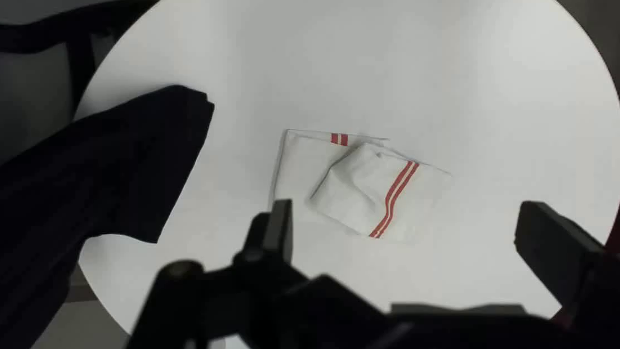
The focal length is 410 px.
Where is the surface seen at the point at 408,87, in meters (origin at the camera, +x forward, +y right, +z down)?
(0.535, 0.130, -0.115)

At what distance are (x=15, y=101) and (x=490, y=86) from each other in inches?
23.54

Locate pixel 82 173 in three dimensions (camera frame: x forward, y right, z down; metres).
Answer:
(0.435, -0.235, -0.001)

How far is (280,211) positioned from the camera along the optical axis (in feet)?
0.478

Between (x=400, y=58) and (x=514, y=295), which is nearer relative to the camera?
(x=400, y=58)

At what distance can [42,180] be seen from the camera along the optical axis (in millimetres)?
369

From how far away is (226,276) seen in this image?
0.374ft

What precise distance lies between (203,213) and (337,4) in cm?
36.2

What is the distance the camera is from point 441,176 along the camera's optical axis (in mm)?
584

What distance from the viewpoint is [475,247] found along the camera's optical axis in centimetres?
66.6

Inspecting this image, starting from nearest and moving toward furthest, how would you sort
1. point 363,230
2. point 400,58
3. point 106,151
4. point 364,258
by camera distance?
point 106,151 < point 400,58 < point 363,230 < point 364,258

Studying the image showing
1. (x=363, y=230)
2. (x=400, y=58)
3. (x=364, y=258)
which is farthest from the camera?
(x=364, y=258)

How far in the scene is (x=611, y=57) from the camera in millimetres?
1315

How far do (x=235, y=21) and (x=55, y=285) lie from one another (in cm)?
36.7

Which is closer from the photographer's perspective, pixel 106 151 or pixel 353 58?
pixel 106 151

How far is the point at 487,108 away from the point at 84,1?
58.6 centimetres

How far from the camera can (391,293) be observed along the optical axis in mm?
716

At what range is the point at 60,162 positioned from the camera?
15.25 inches

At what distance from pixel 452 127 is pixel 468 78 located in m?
0.069

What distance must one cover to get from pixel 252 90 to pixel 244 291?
459 mm

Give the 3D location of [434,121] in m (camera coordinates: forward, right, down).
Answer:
(0.557, 0.172, -0.073)

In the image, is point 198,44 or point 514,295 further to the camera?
point 514,295

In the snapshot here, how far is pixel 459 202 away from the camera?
2.039 ft
